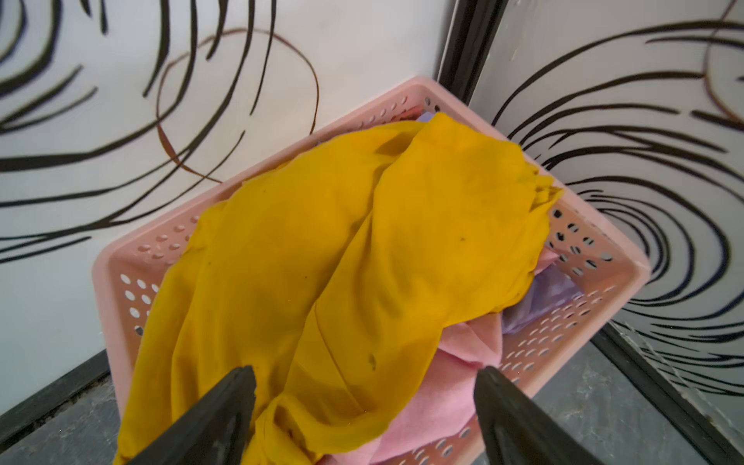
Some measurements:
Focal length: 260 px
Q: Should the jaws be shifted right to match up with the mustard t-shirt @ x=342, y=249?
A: Nope
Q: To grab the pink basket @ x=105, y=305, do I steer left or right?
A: Left
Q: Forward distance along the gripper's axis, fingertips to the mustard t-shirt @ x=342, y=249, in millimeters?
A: About 69 millimeters
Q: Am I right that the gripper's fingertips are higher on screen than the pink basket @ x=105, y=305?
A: Nope
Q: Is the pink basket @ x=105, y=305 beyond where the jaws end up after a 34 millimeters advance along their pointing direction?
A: Yep
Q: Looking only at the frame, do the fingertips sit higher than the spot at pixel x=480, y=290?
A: Nope
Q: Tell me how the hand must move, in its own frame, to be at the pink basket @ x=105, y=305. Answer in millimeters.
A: Left 185 millimeters; down 38 millimeters; forward 79 millimeters
